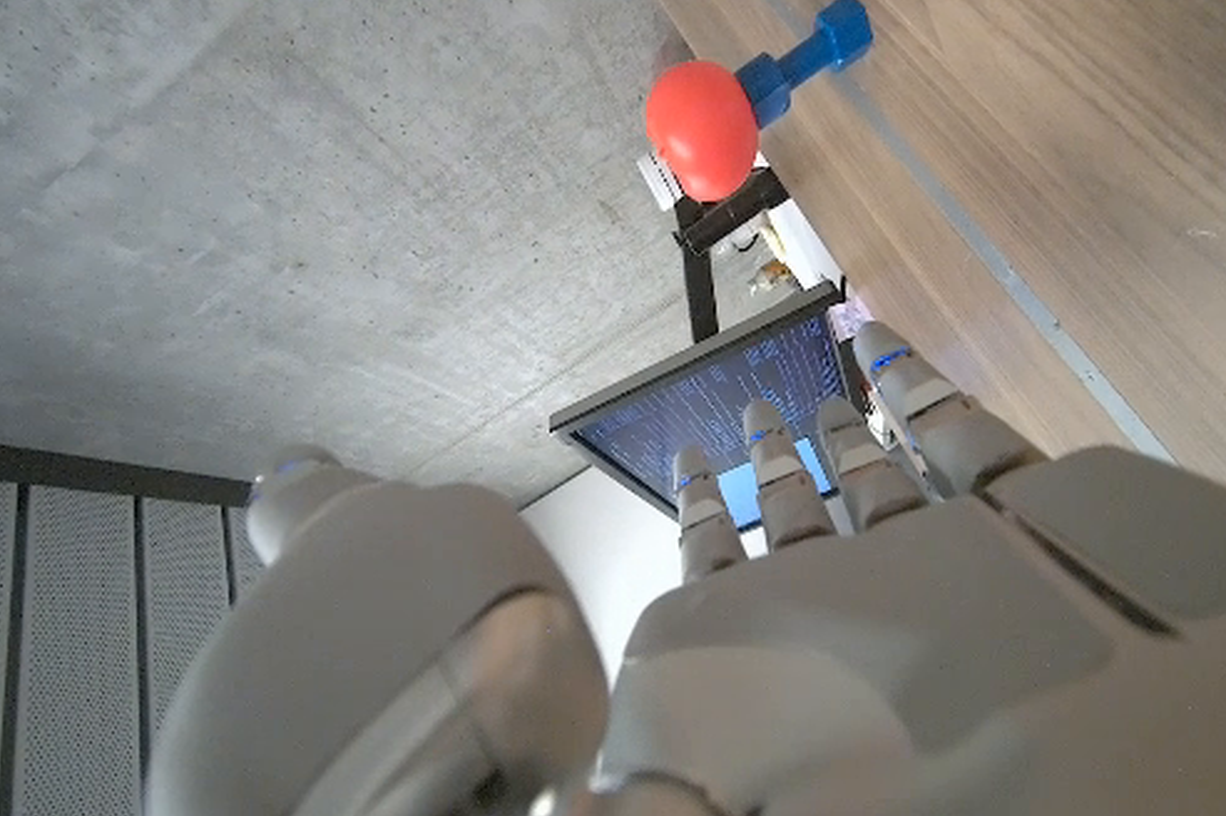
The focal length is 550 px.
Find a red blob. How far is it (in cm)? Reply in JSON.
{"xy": [702, 113], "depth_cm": 27.0}
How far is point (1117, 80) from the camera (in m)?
0.160
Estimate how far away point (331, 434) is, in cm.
158.2
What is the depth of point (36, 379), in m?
1.058
